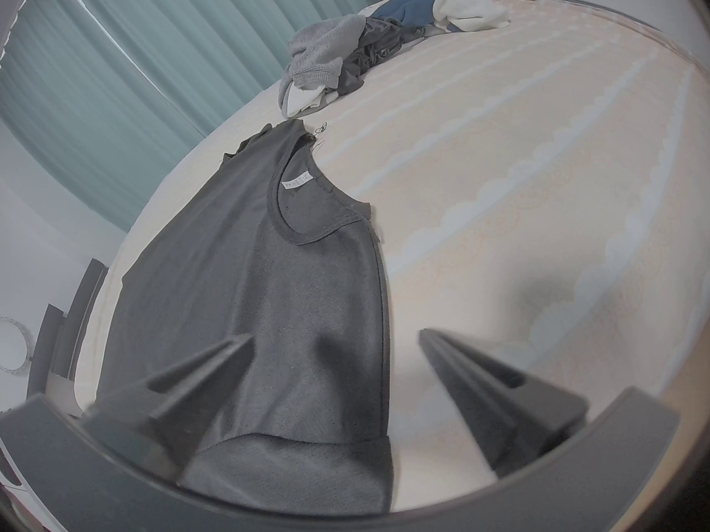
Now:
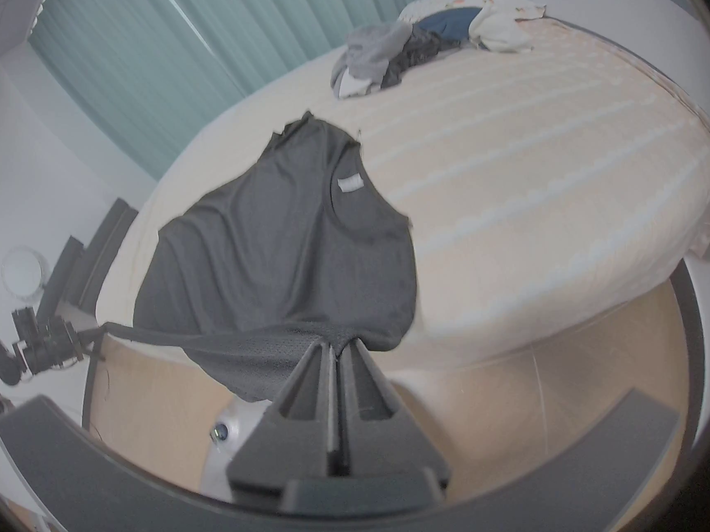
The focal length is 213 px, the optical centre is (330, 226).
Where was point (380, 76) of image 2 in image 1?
[334, 78]
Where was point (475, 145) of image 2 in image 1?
[506, 145]
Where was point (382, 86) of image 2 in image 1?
[340, 93]
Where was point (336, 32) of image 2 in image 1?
[289, 57]
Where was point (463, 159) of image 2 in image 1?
[497, 173]
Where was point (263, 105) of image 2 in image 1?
[216, 144]
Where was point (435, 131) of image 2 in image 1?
[430, 133]
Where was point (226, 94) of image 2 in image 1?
[186, 138]
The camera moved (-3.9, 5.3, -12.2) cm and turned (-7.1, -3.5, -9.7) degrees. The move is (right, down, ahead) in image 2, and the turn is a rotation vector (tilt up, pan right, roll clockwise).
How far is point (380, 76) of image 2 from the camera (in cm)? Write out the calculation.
Same point in image 1: (334, 78)
Lens distortion: too large to triangulate
Estimated depth ≈ 39.1 cm
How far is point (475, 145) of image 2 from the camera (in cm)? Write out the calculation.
Same point in image 1: (506, 145)
Lens distortion: too large to triangulate
Estimated depth ≈ 23.1 cm
